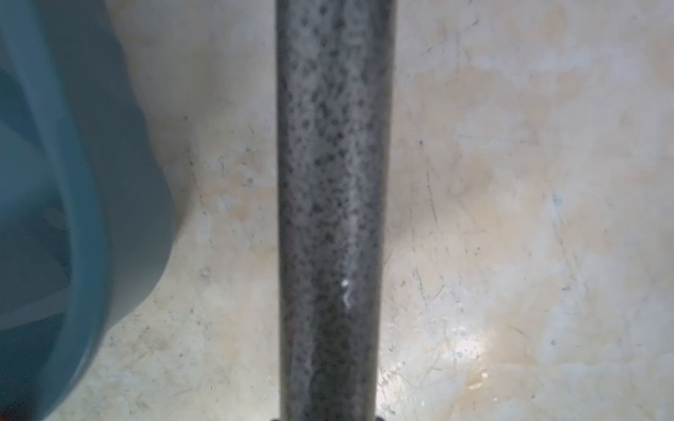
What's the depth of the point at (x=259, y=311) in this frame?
roughly 14.7 centimeters
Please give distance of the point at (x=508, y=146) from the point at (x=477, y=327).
roughly 7.3 centimeters
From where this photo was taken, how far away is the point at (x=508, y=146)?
roughly 14.1 centimeters
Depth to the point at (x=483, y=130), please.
roughly 14.1 centimeters
